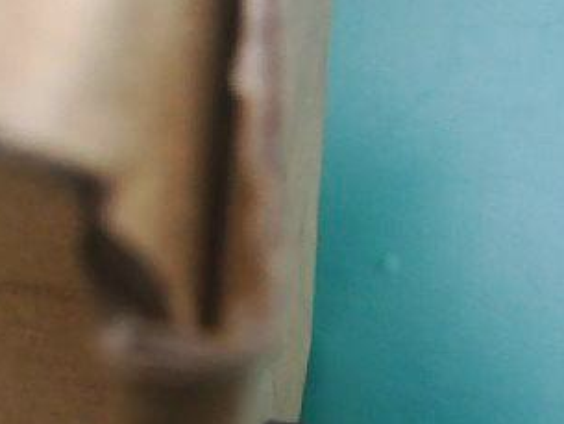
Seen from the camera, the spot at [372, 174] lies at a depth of 0.244 m.
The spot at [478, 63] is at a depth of 0.243 m.
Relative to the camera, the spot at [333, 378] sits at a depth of 0.238 m.
